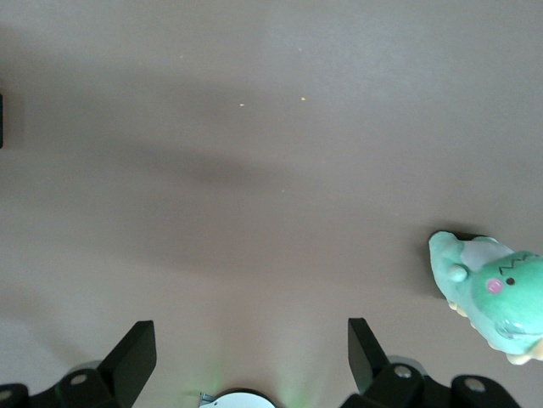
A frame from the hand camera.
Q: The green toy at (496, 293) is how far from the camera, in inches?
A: 14.6in
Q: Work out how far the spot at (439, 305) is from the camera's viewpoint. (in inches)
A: 22.2in
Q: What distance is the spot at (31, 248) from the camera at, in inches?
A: 21.7in
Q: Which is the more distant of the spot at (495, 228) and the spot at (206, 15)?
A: The spot at (495, 228)
